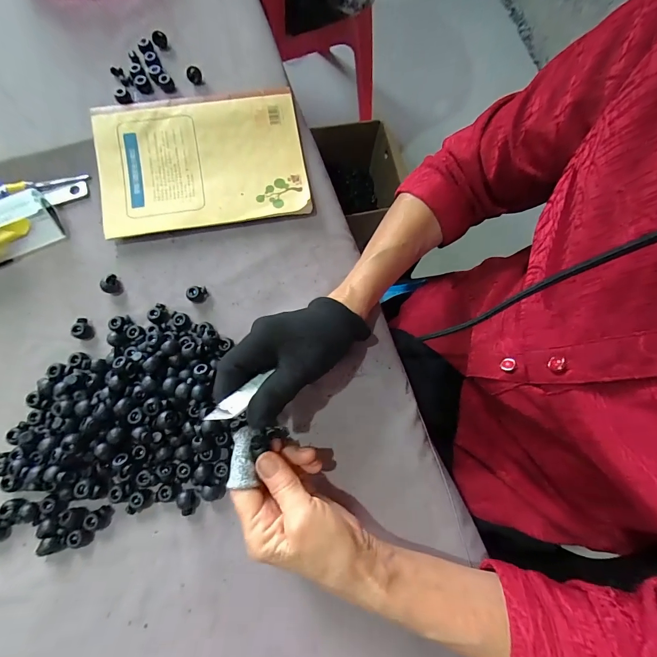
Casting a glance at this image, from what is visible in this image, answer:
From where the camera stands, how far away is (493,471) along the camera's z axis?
372 mm

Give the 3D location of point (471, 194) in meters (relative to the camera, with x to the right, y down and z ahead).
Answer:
(0.139, -0.130, 0.334)

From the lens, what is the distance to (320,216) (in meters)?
0.362

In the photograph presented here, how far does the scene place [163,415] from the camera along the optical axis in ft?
0.950

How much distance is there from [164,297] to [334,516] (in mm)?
252

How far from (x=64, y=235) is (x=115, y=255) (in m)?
0.056

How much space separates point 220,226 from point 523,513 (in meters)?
0.436

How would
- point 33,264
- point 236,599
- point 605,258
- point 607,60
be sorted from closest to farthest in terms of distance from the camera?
point 605,258, point 607,60, point 236,599, point 33,264

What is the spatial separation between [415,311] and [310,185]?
0.198 meters

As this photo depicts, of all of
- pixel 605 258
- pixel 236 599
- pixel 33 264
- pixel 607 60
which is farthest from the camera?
pixel 33 264

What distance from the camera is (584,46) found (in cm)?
23.0

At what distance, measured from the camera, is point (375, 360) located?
0.326 meters

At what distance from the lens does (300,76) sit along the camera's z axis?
1.023 m

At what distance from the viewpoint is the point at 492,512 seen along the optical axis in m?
0.371

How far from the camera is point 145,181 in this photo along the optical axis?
0.353m

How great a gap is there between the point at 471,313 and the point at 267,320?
23.5cm

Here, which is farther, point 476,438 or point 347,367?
point 476,438

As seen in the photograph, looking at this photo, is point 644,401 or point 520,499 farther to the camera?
point 520,499

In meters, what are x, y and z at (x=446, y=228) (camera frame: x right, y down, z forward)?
(0.122, -0.103, 0.354)

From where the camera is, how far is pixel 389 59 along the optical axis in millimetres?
1116

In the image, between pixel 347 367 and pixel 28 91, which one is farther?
pixel 28 91

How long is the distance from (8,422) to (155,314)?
0.520 ft

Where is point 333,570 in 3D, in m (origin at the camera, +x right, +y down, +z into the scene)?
(0.003, 0.154, 0.219)
